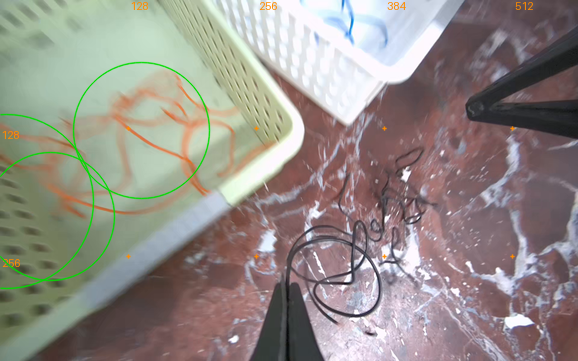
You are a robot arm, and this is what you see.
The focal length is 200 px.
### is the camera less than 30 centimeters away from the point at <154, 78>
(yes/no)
yes

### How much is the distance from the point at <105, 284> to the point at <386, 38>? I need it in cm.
33.5 centimeters

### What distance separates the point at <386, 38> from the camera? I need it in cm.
25.1 centimeters

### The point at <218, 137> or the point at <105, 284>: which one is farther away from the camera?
the point at <218, 137>

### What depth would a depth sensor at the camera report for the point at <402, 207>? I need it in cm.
20.6 centimeters

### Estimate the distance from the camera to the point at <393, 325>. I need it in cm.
18.1 centimeters

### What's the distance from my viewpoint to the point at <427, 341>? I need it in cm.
18.0 centimeters

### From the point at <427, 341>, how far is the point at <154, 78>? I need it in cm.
35.8 centimeters

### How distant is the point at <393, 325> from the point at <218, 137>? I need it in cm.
23.2 centimeters

